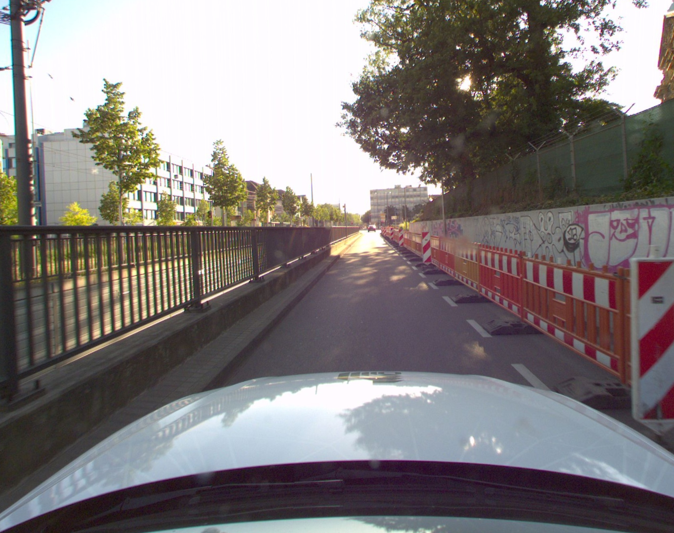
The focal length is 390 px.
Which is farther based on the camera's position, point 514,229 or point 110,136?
point 110,136

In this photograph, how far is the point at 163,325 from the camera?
4.16 meters

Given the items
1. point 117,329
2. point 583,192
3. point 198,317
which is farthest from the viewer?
point 583,192

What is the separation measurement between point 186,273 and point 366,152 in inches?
1084

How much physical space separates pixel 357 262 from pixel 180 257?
1204cm

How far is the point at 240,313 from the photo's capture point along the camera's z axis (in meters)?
5.92

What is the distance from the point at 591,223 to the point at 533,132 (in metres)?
11.9

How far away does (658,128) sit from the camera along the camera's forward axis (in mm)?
7780

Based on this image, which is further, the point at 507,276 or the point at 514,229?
the point at 514,229

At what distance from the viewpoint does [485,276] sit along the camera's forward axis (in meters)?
7.15

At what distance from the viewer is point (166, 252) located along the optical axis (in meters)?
4.27

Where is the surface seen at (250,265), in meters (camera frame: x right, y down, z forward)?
(-1.51, -0.05, 7.01)

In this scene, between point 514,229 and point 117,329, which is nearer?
point 117,329

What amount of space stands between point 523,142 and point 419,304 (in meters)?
16.8

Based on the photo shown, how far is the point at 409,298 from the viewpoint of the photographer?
8.04 m

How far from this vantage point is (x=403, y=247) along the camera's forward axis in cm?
2413

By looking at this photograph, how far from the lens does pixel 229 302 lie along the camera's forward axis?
555 cm

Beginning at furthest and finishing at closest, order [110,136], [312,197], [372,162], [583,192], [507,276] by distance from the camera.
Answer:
[312,197]
[372,162]
[110,136]
[583,192]
[507,276]

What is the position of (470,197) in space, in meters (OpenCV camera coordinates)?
(8.52, -4.34, 23.88)

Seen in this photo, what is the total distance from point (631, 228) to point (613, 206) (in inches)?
25.5

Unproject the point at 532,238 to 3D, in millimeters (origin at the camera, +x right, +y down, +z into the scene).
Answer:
(5775, -816, 11073)

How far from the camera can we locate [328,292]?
29.9 feet

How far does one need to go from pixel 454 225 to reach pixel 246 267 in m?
17.1
